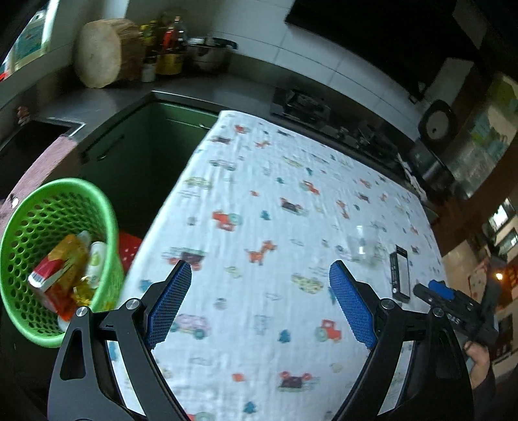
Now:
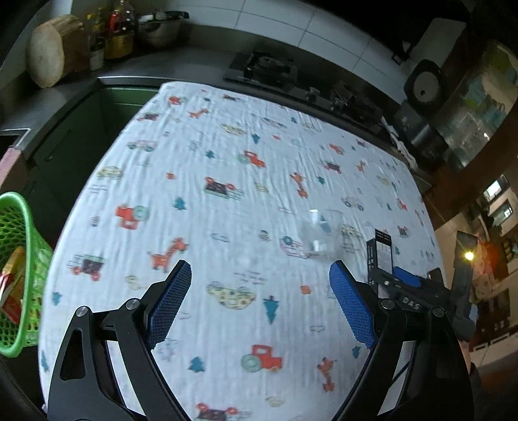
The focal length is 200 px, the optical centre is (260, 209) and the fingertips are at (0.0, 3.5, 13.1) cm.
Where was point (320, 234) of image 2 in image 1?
[359, 245]
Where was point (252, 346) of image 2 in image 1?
[322, 320]
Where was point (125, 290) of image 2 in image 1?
[226, 279]
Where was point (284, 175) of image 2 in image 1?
[332, 202]
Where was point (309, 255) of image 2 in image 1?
[353, 259]
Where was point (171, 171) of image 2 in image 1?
[253, 189]
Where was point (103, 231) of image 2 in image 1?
[201, 230]
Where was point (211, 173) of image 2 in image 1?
[283, 195]
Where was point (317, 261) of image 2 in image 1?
[359, 264]
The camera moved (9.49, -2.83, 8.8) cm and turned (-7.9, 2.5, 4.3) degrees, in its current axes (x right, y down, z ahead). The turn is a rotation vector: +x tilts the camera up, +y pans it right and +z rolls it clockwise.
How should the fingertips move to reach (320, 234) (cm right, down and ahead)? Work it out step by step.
Same point in image 1: (359, 245)
Lens distortion: too large to triangulate
Depth by eye ≈ 28.0 cm
Right of the camera ≈ 8.7 cm
Down from the camera ≈ 3.6 cm
From the fingertips = (right, down, depth) - fingertips = (8.7, 3.6, 28.0) - (0.0, 3.5, 13.1) = (8.7, 0.1, 14.9) cm
Between the fingers? no
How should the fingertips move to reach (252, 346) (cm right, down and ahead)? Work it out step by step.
Same point in image 1: (322, 320)
Lens distortion: too large to triangulate
Depth by eye ≈ 17.4 cm
Right of the camera ≈ -0.9 cm
Down from the camera ≈ 14.4 cm
From the fingertips = (right, down, depth) - fingertips = (-0.9, 14.4, 17.4) - (0.0, 3.5, 13.1) = (-0.9, 10.9, 4.3) cm
Between the fingers? no
